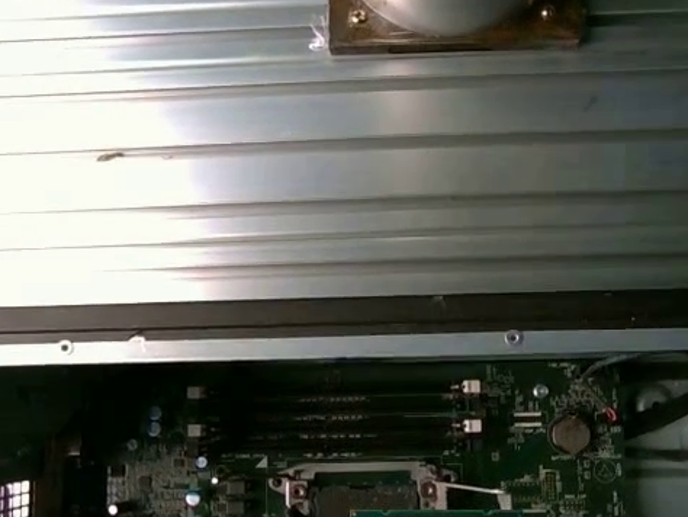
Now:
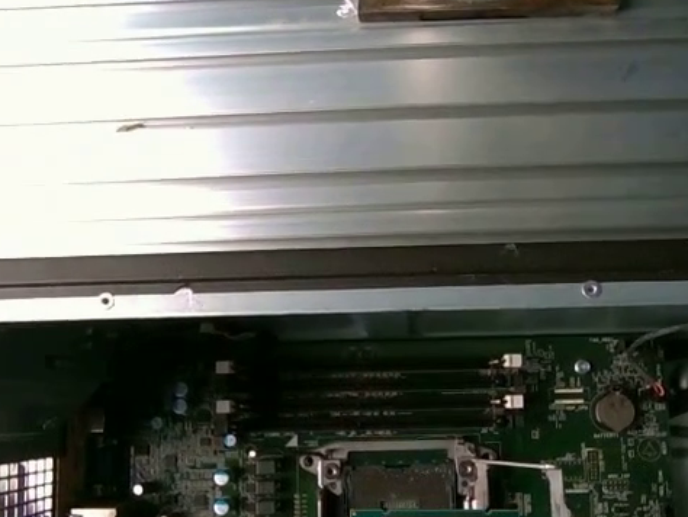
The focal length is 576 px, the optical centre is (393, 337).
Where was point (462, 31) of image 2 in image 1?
[429, 63]
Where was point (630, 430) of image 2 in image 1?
[586, 452]
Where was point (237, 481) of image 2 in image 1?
[208, 501]
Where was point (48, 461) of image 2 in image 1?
[25, 484]
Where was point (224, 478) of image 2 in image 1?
[195, 499]
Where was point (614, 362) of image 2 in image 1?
[572, 386]
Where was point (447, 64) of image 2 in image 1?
[414, 96]
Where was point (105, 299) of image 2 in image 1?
[64, 346]
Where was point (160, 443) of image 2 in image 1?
[135, 464]
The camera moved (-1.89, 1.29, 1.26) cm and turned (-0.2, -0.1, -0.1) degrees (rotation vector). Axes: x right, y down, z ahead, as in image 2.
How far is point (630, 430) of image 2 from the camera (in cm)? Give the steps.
Same point in image 1: (586, 452)
Lens distortion: small
Without the rotation = (586, 452) rotated by (0.2, 0.1, 0.1) degrees = (587, 450)
Shift in x = 587 - 630 = -43 px
Pixels from centre = 587 - 393 = 194 px
Depth = (focal length * move right - pixels from centre * move ahead) / shift = (576 * (-1.89) - 194 * 1.26) / (-43) = (-1088.64 - 244.44) / (-43) = -1333.08 / (-43) = 31.0 cm
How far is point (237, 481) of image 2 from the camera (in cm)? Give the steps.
Same point in image 1: (208, 501)
Lens distortion: small
Without the rotation = (208, 501) rotated by (0.2, 0.1, 0.1) degrees = (209, 498)
Shift in x = 209 - 237 = -28 px
Pixels from centre = 209 - 393 = -184 px
Depth = (focal length * move right - pixels from centre * move ahead) / shift = (576 * (-1.89) - (-184) * 1.26) / (-28) = (-1088.64 - (-231.84)) / (-28) = -856.8 / (-28) = 30.6 cm
